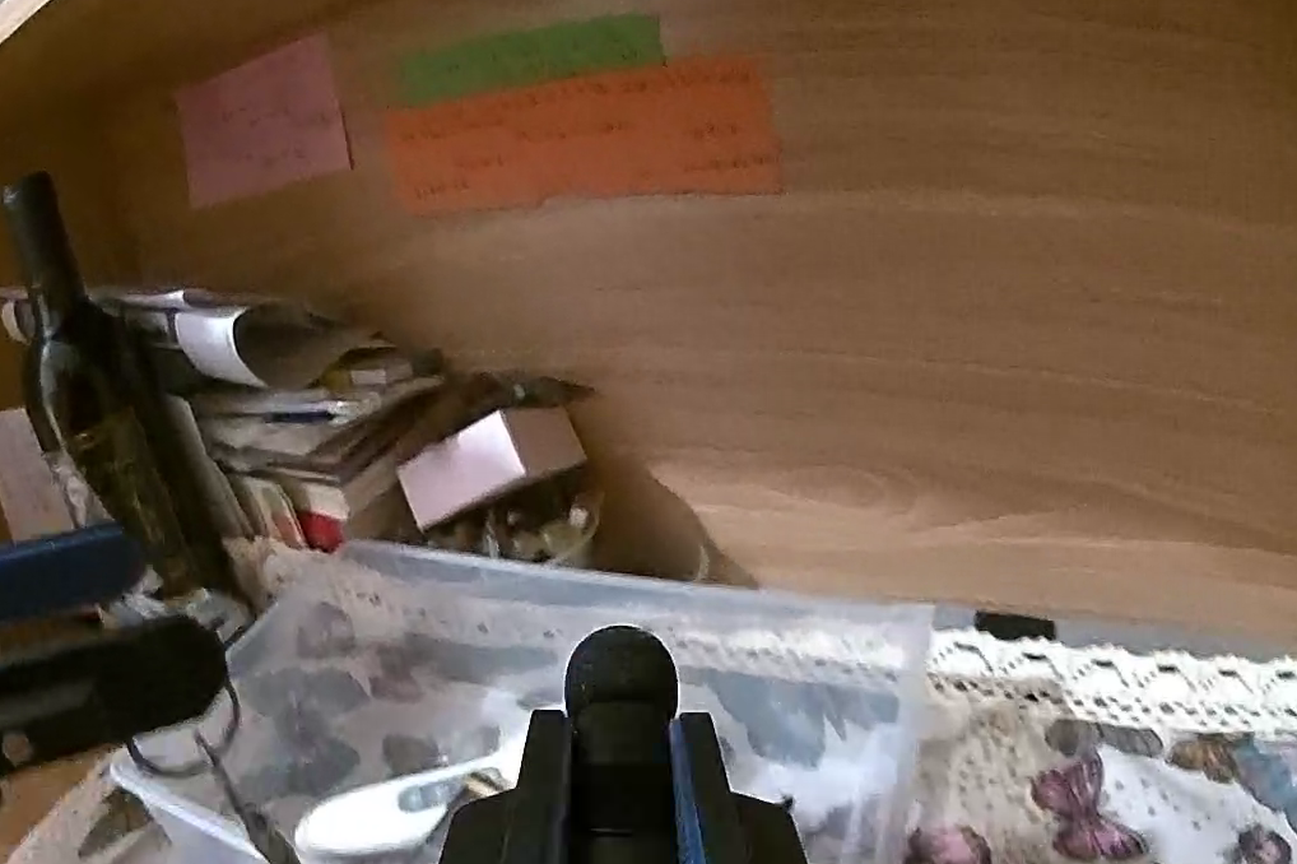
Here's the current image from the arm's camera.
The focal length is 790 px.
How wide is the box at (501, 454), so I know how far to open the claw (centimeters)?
3.7 cm.
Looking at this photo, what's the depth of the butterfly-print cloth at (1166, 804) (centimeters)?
23.8 cm.
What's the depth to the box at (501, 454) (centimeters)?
36.7 cm.
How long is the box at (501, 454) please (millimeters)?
93 mm.
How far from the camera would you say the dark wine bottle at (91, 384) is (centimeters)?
31.0 cm.
